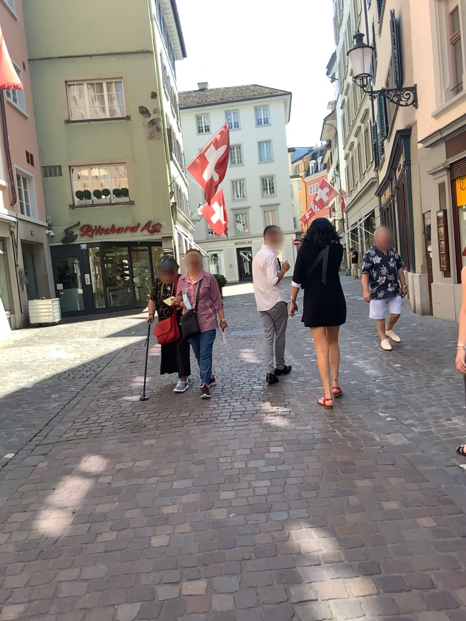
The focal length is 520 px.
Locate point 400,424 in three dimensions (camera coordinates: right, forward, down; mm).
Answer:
(1297, 4016, 902)

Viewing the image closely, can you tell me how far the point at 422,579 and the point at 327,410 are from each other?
240cm

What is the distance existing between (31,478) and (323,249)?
295cm

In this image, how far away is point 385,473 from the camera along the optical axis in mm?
3148

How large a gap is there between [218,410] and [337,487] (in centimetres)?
187

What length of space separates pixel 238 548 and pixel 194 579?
288mm

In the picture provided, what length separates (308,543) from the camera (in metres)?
2.42

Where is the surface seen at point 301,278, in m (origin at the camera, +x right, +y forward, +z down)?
(0.61, 4.71, -0.27)

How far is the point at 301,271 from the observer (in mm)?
4707

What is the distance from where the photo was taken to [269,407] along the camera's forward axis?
15.3 ft

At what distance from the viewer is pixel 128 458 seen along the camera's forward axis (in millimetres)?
3693

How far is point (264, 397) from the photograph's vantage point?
497 cm

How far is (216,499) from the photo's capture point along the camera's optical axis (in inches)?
115

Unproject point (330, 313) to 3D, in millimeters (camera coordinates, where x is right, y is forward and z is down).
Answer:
(861, 4617, 38)

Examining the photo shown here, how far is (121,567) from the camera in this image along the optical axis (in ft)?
7.67

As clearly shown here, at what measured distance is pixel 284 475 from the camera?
3.20 m

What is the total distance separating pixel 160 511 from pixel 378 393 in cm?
272
